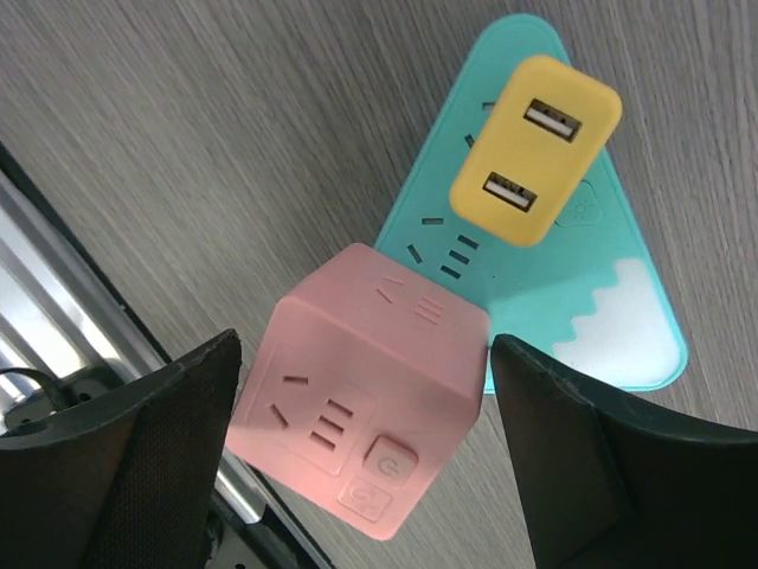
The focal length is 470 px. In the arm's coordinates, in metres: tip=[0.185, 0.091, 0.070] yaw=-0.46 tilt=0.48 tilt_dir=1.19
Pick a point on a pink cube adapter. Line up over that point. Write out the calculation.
Pink cube adapter: at (361, 397)
Going straight down, the gripper lands at: (369, 344)
Offset right in the picture ≈ 0.000 m
Offset up in the picture ≈ 0.001 m
Picture right, in the arm's axes = (cos(yaw), sin(yaw)) = (cos(-0.46), sin(-0.46)) = (0.896, -0.444)
Picture up, in the arm's axes = (-sin(yaw), cos(yaw)) = (0.444, 0.896)
Move = offset right × picture right + offset up × picture up = 0.000 × (0.896, -0.444) + 0.001 × (0.444, 0.896) = (0.000, 0.001) m
New position = tip + move = (0.185, 0.091) + (0.000, 0.001) = (0.185, 0.092) m
Distance to move = √(0.000² + 0.001²) = 0.001 m
Lined up before the move (within 0.02 m)? 0.001 < 0.02, so yes
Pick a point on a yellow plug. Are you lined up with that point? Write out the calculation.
Yellow plug: at (553, 119)
Going straight down, the gripper lands at: (369, 344)
Offset right in the picture ≈ 0.044 m
Offset up in the picture ≈ 0.069 m
Picture right, in the arm's axes = (cos(yaw), sin(yaw)) = (cos(-0.46), sin(-0.46)) = (0.896, -0.444)
Picture up, in the arm's axes = (-sin(yaw), cos(yaw)) = (0.444, 0.896)
Move = offset right × picture right + offset up × picture up = 0.044 × (0.896, -0.444) + 0.069 × (0.444, 0.896) = (0.070, 0.042) m
New position = tip + move = (0.185, 0.091) + (0.070, 0.042) = (0.255, 0.133) m
Distance to move = √(0.070² + 0.042²) = 0.082 m
Lined up (within 0.02 m)? 0.082 ≥ 0.02, so no
